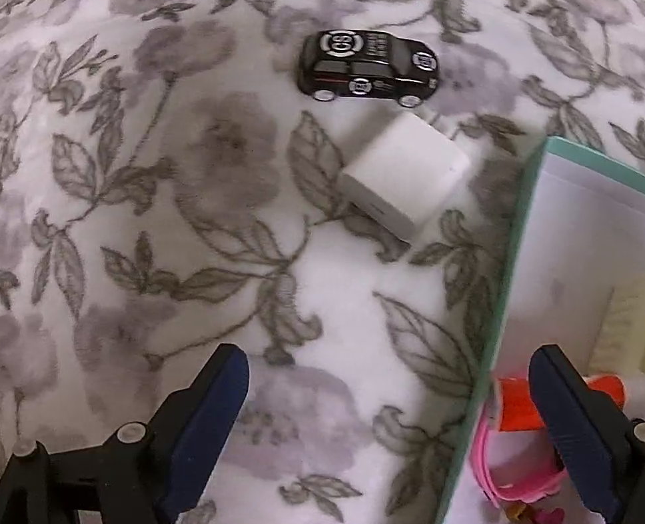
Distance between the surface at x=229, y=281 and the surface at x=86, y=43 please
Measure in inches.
approx 7.8 inches

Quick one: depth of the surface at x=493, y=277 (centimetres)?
Around 17.8 centimetres.

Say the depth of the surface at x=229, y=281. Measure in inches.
Approximately 7.2 inches.

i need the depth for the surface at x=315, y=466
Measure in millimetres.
It's about 165 millimetres away.

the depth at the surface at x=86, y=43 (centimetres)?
Close to 21.5 centimetres.

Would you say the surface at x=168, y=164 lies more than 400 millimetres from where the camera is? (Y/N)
N

